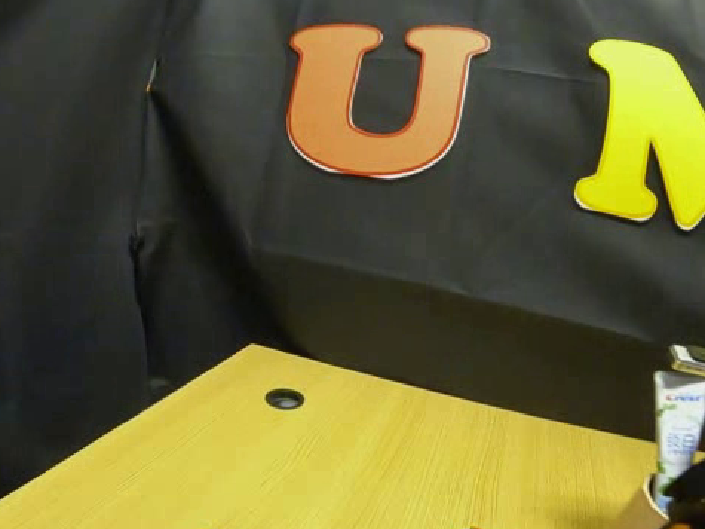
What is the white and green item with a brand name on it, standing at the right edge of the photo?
It is a tube of Crest toothpaste.
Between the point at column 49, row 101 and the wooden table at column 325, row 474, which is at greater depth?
the point at column 49, row 101
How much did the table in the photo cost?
I can't tell what the table cost from a photo.
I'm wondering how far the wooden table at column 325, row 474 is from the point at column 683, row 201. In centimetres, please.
around 61.3 cm
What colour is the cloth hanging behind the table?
The cloth is black.
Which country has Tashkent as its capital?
Tashkent is the capital of Uzbekistan.
